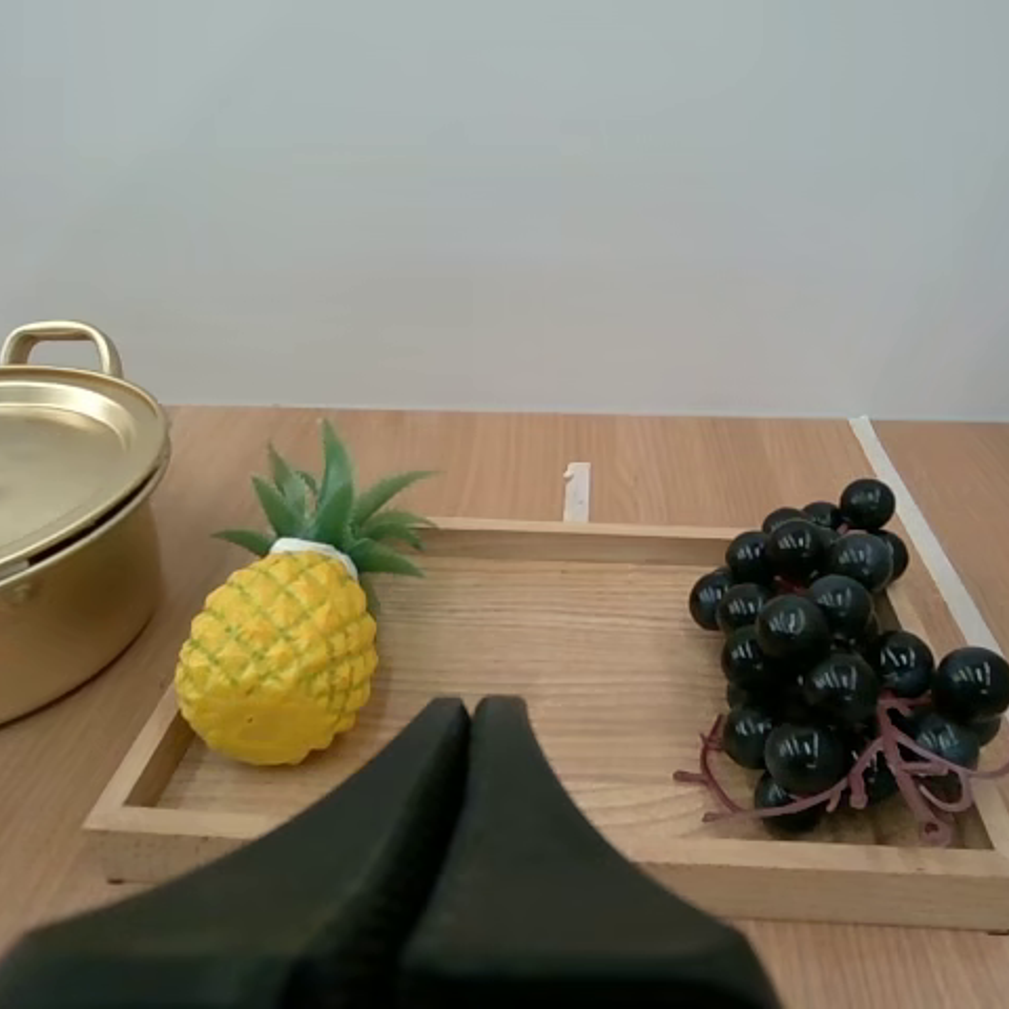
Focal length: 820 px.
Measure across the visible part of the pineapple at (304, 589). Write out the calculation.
True span ≈ 10.6 cm
Opposite edges: (234, 755), (353, 474)
Span in pixels = √((353 − 234)² + (755 − 474)²) = 305 px
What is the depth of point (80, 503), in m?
0.274
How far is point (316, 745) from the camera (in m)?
0.248
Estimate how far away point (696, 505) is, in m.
0.402
